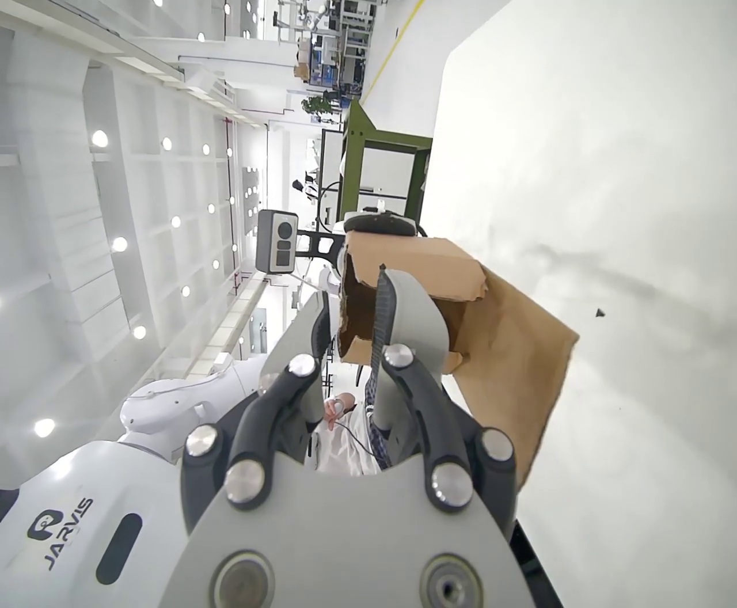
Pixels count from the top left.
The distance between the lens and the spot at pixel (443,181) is 52 cm.
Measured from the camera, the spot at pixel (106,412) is 349 cm away.
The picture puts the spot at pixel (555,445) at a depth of 26 cm.
